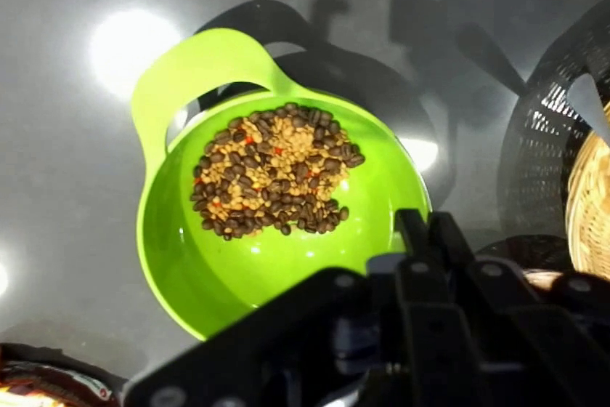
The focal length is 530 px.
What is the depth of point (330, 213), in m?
0.418
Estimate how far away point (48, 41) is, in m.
0.362
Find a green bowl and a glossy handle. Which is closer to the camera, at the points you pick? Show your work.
Green bowl: at (216, 277), depth ≈ 40.9 cm
Glossy handle: at (219, 57), depth ≈ 29.8 cm
Comparison: 29.8 < 40.9
Answer: glossy handle
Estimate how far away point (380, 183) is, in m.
0.397
